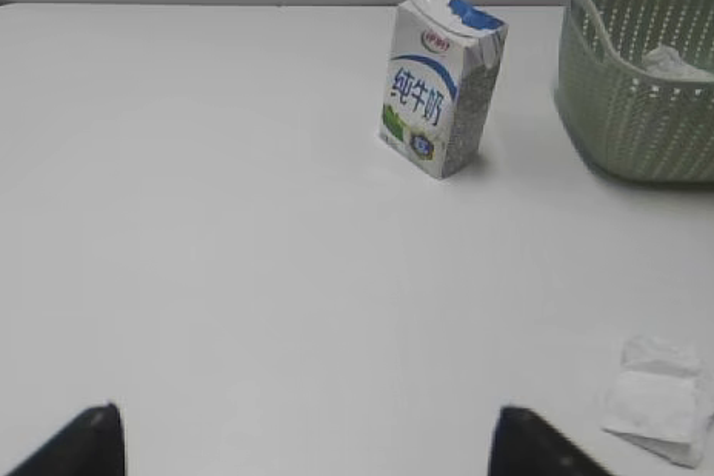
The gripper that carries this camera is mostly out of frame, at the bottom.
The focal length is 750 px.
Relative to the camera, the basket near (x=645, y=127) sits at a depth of 47 cm.
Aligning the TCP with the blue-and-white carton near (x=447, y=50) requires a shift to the right.
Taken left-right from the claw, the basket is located 21 cm right.
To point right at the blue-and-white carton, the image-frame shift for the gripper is up.
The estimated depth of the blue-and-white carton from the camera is 46 cm.
